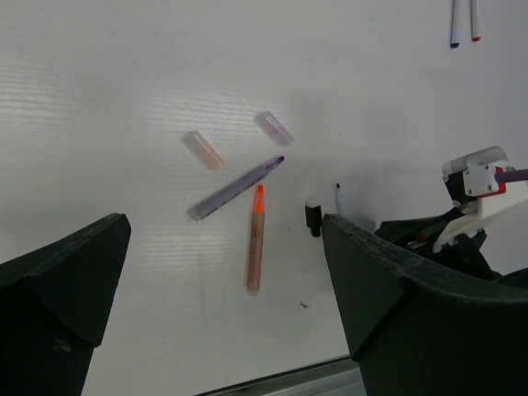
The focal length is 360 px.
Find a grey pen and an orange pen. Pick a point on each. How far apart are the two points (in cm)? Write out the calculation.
Grey pen: at (220, 198), depth ≈ 32.4 cm
Orange pen: at (257, 236), depth ≈ 34.1 cm
Gap across the image ≈ 5.0 cm
Depth gap = 34.1 − 32.4 = 1.7 cm
Straight-line distance = √(gap across the image² + depth gap²) = √(5.0² + 1.7²) = 5.3 cm
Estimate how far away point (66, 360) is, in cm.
9.7
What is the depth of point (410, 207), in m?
0.45
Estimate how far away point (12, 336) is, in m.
0.07
